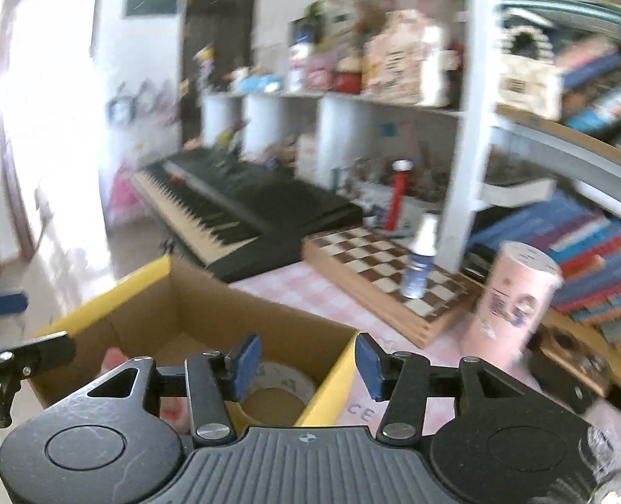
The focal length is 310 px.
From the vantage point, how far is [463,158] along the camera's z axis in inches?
16.81

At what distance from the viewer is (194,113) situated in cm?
199.7

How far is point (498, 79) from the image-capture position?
0.353 metres

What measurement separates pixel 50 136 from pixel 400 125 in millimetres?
2644

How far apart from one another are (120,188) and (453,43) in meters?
2.434

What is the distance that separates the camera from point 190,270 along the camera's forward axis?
32.6cm

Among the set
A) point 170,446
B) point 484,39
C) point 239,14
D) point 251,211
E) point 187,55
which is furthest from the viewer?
point 187,55

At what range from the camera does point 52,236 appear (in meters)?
2.178

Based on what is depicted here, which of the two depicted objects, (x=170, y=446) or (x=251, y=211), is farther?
(x=251, y=211)

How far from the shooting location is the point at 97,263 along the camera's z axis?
1858 millimetres

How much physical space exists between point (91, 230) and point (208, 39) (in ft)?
6.142

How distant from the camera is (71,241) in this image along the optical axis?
6.933 ft

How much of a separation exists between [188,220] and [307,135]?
1.376 feet

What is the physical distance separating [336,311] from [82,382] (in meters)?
0.353

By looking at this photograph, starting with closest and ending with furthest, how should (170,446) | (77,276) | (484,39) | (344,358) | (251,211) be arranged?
(170,446)
(344,358)
(484,39)
(251,211)
(77,276)

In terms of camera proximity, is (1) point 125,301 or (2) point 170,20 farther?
(2) point 170,20

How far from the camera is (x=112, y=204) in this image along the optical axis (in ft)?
6.972

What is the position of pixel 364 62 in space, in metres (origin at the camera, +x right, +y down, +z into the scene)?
(0.120, -0.418, 0.595)

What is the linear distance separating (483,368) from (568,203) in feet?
1.589

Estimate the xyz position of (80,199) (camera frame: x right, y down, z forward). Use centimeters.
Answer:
(-197.9, -47.8, 217.2)

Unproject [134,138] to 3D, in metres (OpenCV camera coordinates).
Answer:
(-1.346, -0.888, 2.044)

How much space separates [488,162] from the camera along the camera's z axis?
522 mm

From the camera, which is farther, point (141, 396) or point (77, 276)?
point (77, 276)
